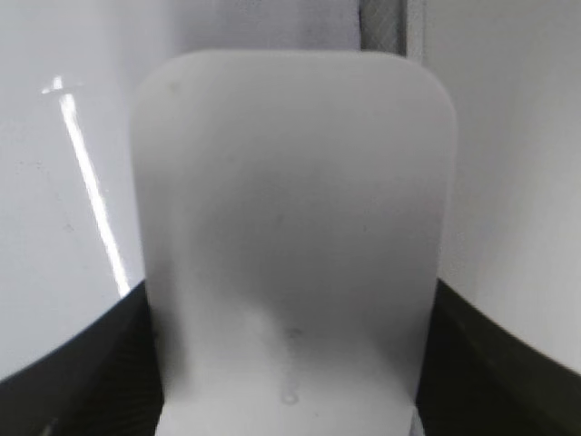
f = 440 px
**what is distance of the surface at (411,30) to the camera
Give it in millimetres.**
Approx. 141 millimetres

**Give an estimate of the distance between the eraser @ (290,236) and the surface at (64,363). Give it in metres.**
Approx. 0.046 metres

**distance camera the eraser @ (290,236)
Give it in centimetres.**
Approx. 9.3 centimetres

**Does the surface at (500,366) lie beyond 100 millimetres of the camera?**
No

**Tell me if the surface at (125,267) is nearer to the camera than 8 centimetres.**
No

